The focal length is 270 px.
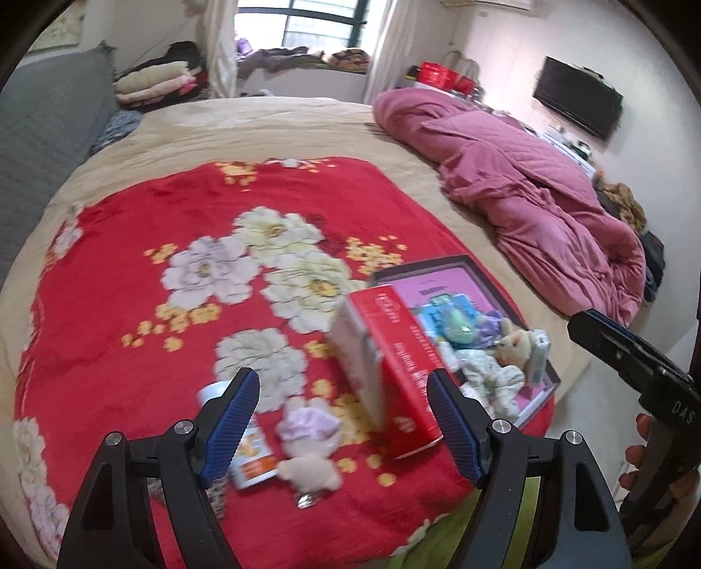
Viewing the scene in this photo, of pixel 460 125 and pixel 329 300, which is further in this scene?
pixel 460 125

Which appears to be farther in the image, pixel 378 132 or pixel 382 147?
pixel 378 132

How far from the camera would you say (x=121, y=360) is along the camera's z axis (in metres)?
0.26

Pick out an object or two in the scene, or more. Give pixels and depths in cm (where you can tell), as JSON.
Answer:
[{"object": "bunched pink quilt", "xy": [526, 187], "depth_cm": 54.5}, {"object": "plush bear", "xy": [517, 342], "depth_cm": 32.4}, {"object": "red carton", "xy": [394, 367], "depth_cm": 25.0}, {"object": "grey padded headboard", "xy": [43, 131]}, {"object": "red floral blanket", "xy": [154, 227], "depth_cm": 41.8}, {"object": "patterned cloth", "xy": [490, 381], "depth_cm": 30.7}]

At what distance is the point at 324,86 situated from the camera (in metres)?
2.26

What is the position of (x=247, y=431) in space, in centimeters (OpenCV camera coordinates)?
(-9.5, 12.8, 22.7)

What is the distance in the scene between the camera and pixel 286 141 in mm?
793

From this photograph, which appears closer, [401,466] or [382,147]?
[401,466]

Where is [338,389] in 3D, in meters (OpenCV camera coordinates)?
(-0.008, 0.107, 0.310)

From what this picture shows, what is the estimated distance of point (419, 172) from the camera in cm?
81.2

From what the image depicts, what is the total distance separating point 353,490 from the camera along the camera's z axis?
228mm

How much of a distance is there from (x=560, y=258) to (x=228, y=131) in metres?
1.13

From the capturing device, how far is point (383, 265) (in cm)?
46.8

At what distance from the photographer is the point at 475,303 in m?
0.45

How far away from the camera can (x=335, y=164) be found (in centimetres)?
67.8

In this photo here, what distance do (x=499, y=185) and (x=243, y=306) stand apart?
0.66m

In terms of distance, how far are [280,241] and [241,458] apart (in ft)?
1.16

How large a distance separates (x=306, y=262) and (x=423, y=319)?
0.21m
